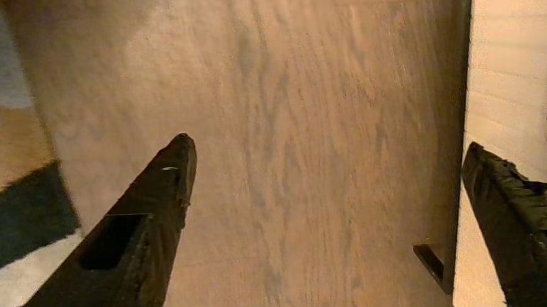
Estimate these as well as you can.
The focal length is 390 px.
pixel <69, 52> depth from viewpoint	44 cm
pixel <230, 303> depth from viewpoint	55 cm
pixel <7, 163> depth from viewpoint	46 cm
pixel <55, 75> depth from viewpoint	44 cm
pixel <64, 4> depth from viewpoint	42 cm
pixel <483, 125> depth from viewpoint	35 cm
